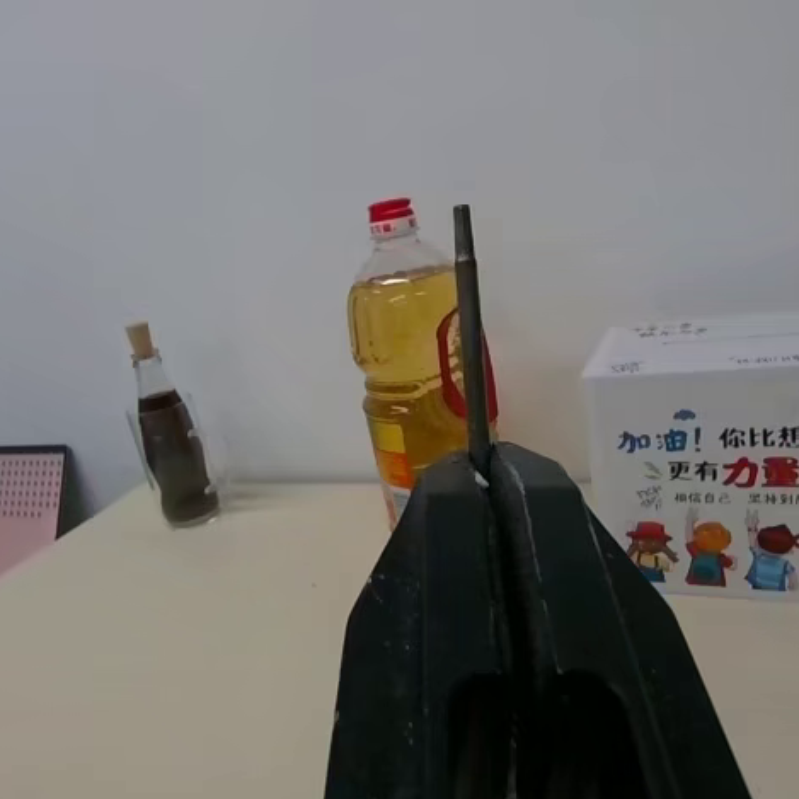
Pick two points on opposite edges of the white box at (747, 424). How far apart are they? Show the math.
True size ~ 18.4 cm
Edge pixels: (744, 596), (749, 315)
Size in the image = sqrt((749 - 744)**2 + (596 - 315)**2) = 281 px
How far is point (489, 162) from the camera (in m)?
0.54
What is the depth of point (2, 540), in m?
0.88
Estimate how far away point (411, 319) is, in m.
0.47
